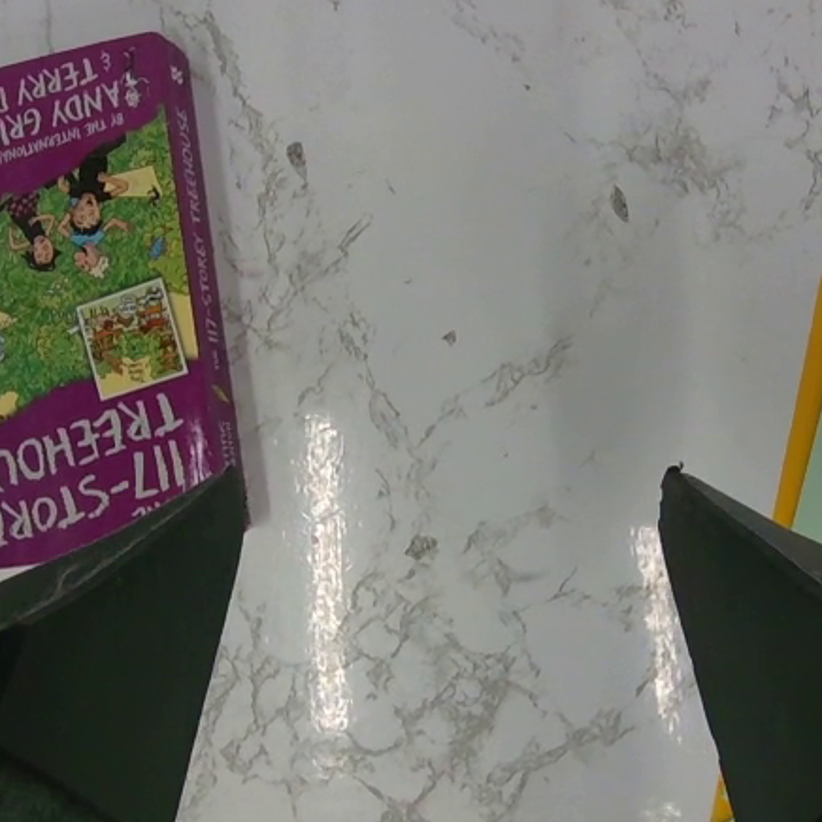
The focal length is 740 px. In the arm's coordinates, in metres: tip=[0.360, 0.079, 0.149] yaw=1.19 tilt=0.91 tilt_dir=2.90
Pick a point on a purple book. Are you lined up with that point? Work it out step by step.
Purple book: at (61, 355)
Going straight down, the gripper lands at: (513, 455)
Gap right in the image ≈ -0.174 m
Gap up in the image ≈ 0.039 m
Image right, in the arm's axes = (cos(yaw), sin(yaw)) = (cos(1.19), sin(1.19)) = (0.372, 0.928)
Image up, in the arm's axes = (-sin(yaw), cos(yaw)) = (-0.928, 0.372)
Move = gap right · image right + gap up · image up = -0.174 · (0.372, 0.928) + 0.039 · (-0.928, 0.372) = (-0.101, -0.147) m
Goal = tip + move = (0.360, 0.079) + (-0.101, -0.147) = (0.259, -0.068) m
Distance to move = √((-0.101)² + (-0.147)²) = 0.178 m
Lined up (within 0.02 m)? 0.178 ≥ 0.02, so no
